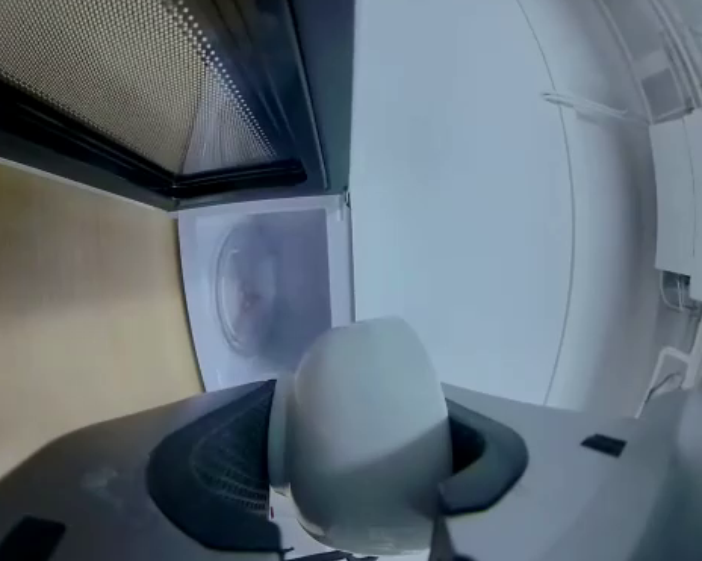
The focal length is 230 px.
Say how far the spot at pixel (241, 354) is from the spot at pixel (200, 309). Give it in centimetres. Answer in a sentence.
The actual distance between the spot at pixel (241, 354) and the spot at pixel (200, 309) is close to 9.6 cm.
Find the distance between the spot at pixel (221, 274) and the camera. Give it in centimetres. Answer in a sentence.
The distance from the camera to the spot at pixel (221, 274) is 28.3 cm.
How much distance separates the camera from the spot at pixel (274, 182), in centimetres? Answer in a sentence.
In camera coordinates, the spot at pixel (274, 182) has a depth of 19.6 cm.
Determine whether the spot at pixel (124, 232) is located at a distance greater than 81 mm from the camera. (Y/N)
Y
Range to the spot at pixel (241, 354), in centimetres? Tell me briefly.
The depth of the spot at pixel (241, 354) is 31.6 cm.
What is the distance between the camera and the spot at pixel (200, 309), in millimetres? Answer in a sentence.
The range from the camera to the spot at pixel (200, 309) is 266 mm.
